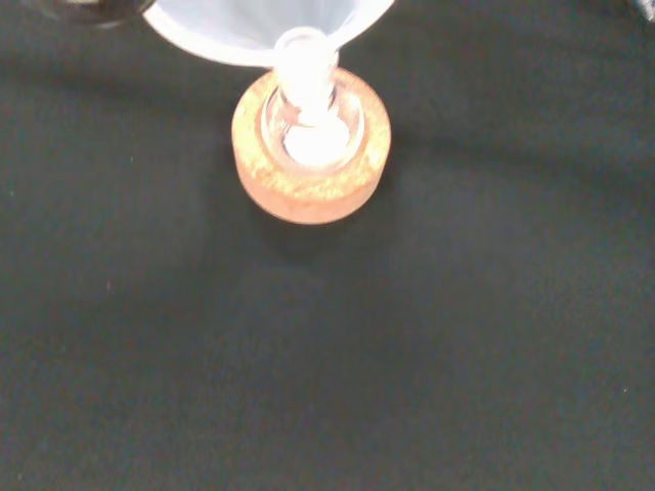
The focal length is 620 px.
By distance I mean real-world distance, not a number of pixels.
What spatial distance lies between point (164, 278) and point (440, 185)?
15.3 centimetres

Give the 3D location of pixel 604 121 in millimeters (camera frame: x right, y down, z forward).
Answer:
(158, -73, 364)

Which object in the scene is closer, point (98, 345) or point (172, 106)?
point (98, 345)

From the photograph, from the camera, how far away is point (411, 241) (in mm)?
327

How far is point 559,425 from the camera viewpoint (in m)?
0.302

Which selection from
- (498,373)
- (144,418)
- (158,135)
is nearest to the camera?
(144,418)

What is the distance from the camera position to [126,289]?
30.4 cm

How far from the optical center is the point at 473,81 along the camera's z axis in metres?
0.366

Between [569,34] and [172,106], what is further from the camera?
[569,34]

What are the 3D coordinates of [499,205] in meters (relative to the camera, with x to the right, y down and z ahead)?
(0.092, -0.022, 0.339)

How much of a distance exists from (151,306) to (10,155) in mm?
109

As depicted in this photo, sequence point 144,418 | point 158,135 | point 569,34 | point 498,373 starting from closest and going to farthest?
point 144,418 < point 498,373 < point 158,135 < point 569,34

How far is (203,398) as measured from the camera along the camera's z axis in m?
0.290

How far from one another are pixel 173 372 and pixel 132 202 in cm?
9.0

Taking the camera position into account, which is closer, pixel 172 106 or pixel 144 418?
pixel 144 418

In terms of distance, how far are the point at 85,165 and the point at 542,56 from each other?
268 millimetres

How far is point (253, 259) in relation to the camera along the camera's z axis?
31.5 cm

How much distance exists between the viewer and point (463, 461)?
292mm

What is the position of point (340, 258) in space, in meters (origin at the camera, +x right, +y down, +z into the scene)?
(0.005, 0.006, 0.320)

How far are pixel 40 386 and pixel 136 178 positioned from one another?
4.34 inches

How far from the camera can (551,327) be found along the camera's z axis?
318 mm

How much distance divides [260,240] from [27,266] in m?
0.112

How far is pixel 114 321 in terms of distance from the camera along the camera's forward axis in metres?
0.298
